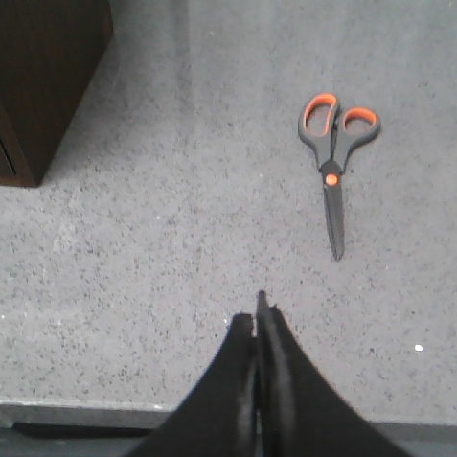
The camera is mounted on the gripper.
fingertips → the scissors at (331, 146)	34.2 cm
